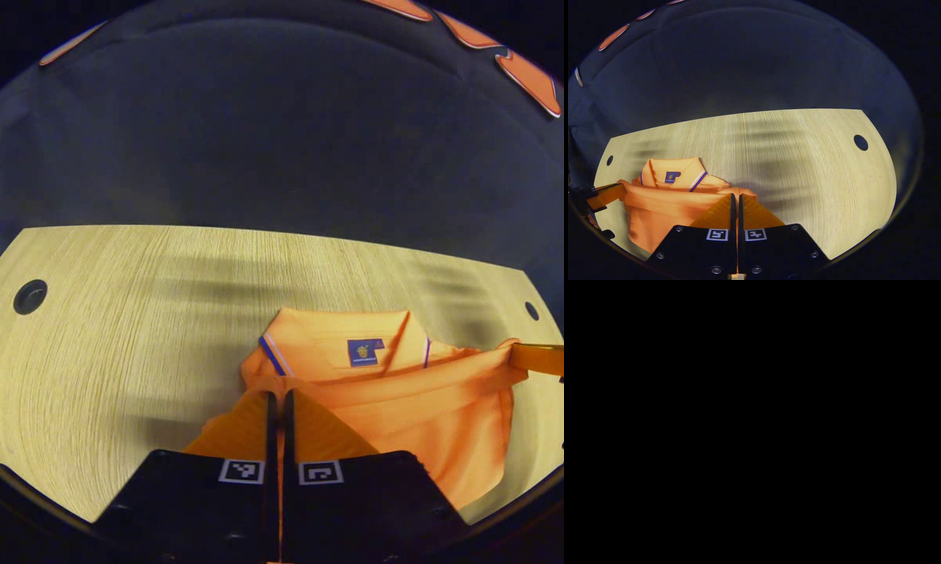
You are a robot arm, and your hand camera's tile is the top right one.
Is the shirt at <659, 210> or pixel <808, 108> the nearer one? The shirt at <659, 210>.
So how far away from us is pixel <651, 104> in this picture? 231 millimeters.
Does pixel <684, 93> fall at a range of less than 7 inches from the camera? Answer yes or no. No.
